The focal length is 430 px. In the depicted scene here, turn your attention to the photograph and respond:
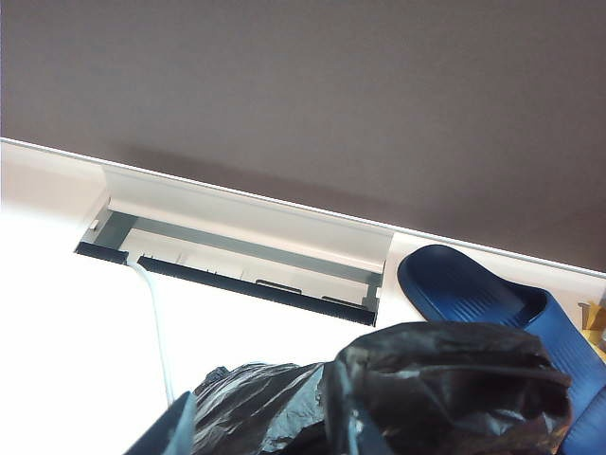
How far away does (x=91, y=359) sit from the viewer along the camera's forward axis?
0.455 meters

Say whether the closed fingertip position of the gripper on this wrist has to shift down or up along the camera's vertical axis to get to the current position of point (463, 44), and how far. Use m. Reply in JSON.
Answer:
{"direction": "up", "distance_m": 0.183}

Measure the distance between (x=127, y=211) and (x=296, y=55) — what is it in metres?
0.323

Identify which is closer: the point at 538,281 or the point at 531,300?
the point at 531,300

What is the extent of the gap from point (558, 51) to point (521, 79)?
3.2 cm

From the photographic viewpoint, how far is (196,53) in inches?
16.18

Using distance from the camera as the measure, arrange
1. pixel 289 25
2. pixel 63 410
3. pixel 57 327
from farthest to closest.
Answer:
1. pixel 57 327
2. pixel 63 410
3. pixel 289 25

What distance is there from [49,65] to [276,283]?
0.348m

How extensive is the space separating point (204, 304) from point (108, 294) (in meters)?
0.112

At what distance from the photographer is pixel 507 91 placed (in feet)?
1.218

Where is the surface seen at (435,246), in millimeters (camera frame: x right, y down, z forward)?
(152, 25, 518)

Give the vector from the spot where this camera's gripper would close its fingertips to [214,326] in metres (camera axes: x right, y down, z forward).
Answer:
(-0.096, 0.075, 0.386)

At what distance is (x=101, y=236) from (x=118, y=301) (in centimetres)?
9.9

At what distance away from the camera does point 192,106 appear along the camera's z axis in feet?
1.530

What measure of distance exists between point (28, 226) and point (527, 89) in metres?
0.583

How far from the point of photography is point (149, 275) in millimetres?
515

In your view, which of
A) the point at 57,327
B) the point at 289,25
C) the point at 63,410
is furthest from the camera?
the point at 57,327

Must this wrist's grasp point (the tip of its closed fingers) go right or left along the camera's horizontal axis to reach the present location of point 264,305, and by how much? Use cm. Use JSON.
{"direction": "left", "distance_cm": 4.2}

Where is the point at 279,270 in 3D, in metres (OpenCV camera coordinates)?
(-0.035, 0.055, 0.530)

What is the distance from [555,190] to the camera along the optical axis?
449 millimetres

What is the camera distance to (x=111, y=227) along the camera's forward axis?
0.555 m

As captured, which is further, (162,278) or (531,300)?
(162,278)

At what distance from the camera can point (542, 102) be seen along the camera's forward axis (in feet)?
1.226

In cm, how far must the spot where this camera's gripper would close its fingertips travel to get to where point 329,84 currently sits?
35.3

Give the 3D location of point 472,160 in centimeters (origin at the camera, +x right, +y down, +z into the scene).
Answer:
(16.6, -6.7, 44.0)

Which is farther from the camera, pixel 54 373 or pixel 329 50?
pixel 54 373

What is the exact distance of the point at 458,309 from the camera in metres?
0.465
